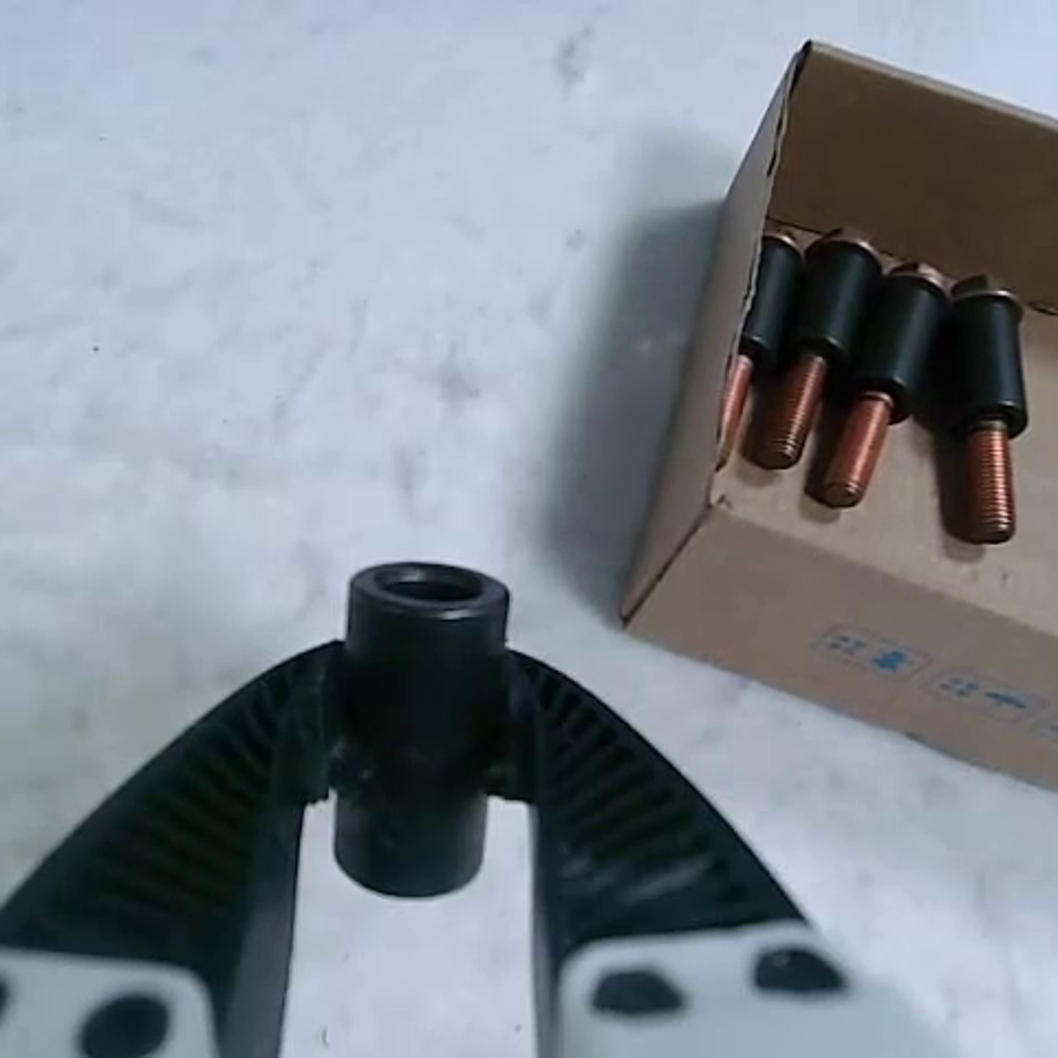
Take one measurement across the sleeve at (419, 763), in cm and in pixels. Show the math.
True size ~ 4.4 cm
Edge pixels: (411, 895), (433, 563)
Size in the image = sqrt((433 - 411)**2 + (895 - 563)**2) = 333 px
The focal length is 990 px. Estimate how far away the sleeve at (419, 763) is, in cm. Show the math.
Depth = focal length * true size / size in the image = 990 * 4.4 / 333 = 13.1 cm
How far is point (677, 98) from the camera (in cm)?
31.3
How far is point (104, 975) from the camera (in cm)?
7.5
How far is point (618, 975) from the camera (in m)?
0.077
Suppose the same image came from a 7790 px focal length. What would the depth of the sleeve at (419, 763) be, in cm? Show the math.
Depth = focal length * true size / size in the image = 7790 * 4.4 / 333 = 102.9 cm
